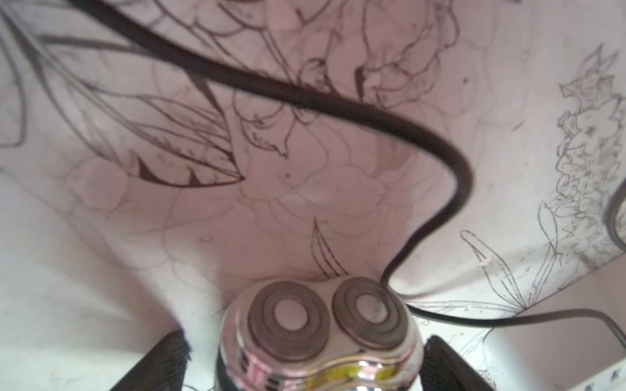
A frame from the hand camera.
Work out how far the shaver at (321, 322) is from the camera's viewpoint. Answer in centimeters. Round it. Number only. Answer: 8
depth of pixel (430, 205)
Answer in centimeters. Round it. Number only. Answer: 10
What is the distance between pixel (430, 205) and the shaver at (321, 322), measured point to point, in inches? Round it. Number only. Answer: 2
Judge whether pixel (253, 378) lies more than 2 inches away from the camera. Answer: yep
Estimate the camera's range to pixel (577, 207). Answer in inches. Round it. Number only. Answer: 5
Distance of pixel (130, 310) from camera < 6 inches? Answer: yep
